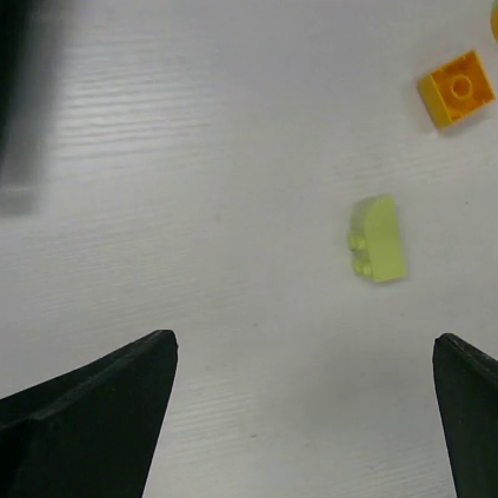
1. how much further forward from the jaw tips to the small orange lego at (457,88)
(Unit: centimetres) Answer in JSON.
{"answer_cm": 19.1}
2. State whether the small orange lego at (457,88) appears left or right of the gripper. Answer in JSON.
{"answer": "right"}
